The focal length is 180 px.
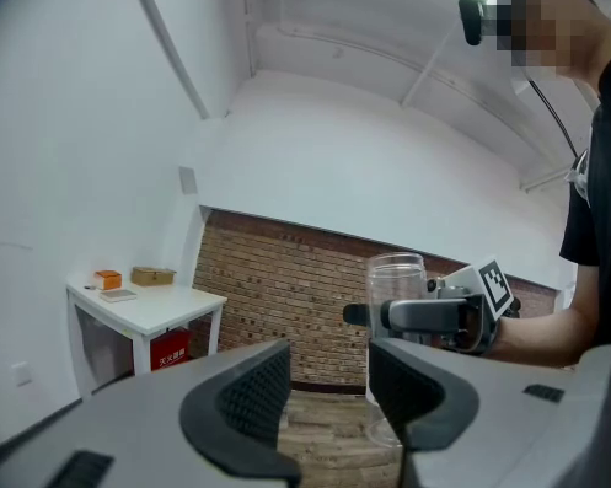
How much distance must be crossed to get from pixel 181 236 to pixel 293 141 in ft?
3.905

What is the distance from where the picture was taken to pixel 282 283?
4.937 feet

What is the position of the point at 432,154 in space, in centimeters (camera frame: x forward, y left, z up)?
(153.7, -125.7, 94.6)

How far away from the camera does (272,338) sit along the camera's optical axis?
1439 millimetres

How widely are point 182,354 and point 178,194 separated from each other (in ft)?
3.834

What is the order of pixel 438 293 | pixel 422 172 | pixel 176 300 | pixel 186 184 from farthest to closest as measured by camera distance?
pixel 422 172 → pixel 186 184 → pixel 176 300 → pixel 438 293

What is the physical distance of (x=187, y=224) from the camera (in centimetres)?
136.9

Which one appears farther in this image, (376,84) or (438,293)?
(376,84)

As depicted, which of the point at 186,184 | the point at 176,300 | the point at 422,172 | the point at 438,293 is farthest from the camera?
the point at 422,172

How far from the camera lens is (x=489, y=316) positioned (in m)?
0.125

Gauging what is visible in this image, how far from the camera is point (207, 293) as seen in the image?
1294mm

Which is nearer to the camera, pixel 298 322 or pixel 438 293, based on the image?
pixel 438 293

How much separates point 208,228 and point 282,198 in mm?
709

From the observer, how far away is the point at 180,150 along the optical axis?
1.240 metres

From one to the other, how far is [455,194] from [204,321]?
2.651 metres

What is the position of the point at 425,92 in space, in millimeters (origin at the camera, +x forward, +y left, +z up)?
(1393, -1184, 1616)

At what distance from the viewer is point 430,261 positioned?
1524 mm

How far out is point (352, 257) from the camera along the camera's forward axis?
1.534 metres

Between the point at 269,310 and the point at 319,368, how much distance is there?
25.90 inches

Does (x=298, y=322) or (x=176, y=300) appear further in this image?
(x=298, y=322)

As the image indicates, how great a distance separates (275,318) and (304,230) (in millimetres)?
773

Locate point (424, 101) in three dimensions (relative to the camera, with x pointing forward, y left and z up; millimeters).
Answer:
(1494, -1228, 1589)

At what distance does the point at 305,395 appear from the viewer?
129.7cm
